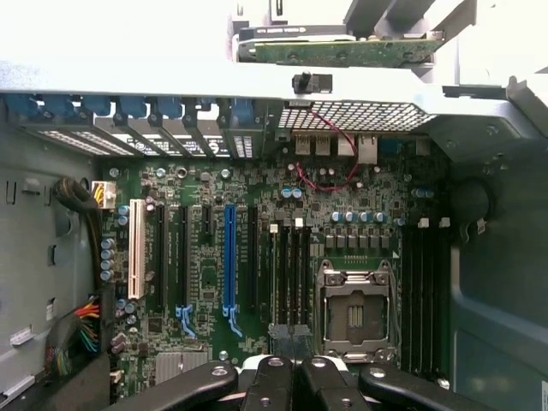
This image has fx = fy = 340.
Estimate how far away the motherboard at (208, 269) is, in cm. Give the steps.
Actual span ≈ 27.5 cm
Opposite edges: (103, 279), (401, 251)
Span in pixels = sqrt((401 - 103)^2 + (279 - 251)^2) = 299 px
Depth = focal length * actual span / span in pixels = 340 * 27.5 / 299 = 31.3 cm
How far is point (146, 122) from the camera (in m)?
0.207
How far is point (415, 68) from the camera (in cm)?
29.8
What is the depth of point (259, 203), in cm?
31.5
